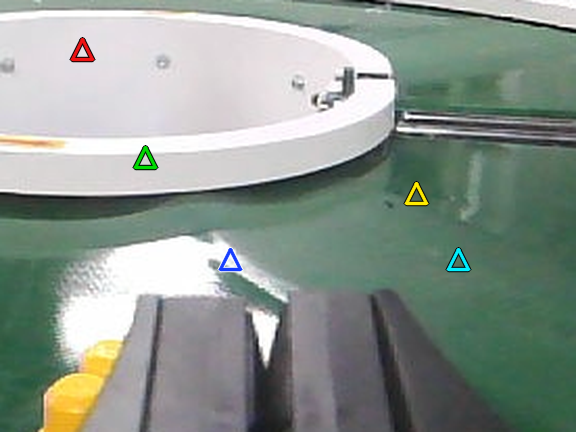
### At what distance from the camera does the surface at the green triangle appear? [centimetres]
74.6cm

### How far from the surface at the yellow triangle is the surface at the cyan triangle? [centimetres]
13.0cm

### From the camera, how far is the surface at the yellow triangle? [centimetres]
80.1cm

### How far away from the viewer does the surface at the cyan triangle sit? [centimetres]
68.0cm

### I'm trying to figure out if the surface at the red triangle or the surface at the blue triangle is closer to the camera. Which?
the surface at the blue triangle

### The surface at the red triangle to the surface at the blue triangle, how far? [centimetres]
71.2cm

